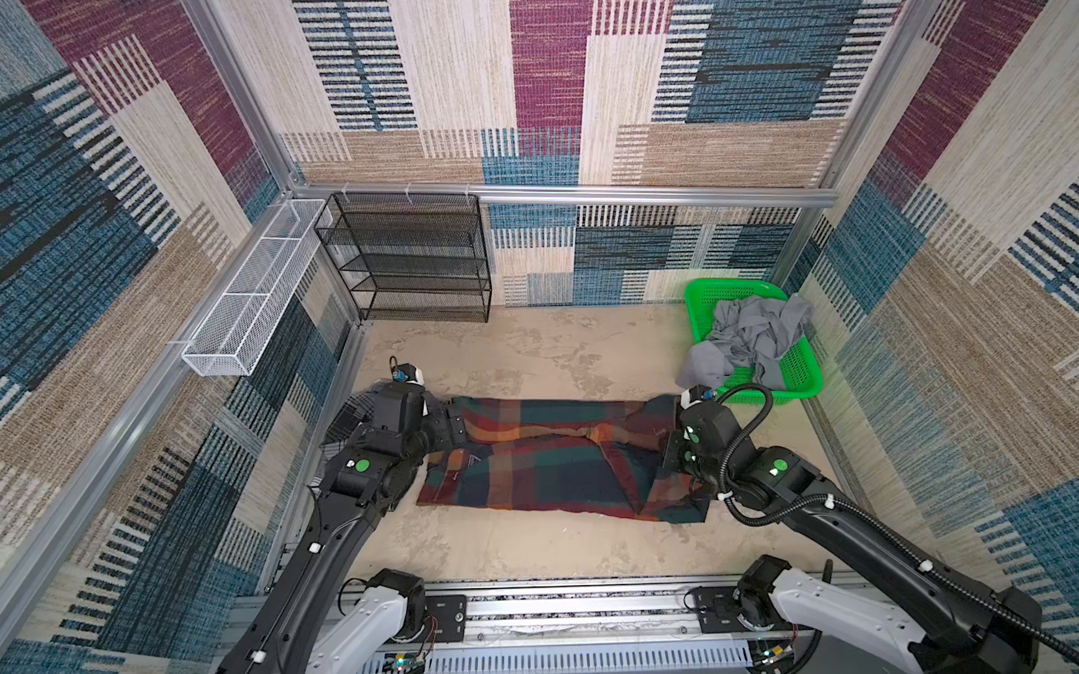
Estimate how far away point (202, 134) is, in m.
0.720
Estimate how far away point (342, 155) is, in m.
0.910
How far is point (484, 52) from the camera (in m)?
0.762
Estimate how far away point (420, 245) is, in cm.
110.4
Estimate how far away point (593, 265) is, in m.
1.176
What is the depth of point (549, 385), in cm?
107.1
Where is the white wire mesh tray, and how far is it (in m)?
(234, 337), 0.717 m
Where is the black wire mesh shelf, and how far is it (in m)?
(404, 256), 1.130 m
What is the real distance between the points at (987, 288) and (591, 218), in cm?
73.1
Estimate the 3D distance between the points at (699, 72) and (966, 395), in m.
0.712
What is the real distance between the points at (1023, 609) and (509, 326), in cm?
102.1
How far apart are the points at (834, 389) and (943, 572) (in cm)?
63.8
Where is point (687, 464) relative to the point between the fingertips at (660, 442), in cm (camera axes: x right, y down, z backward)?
0.7, 0.7, 12.6
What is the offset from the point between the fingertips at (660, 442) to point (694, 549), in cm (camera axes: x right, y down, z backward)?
7.5, 21.4, -3.6
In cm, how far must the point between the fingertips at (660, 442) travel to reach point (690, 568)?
24.9
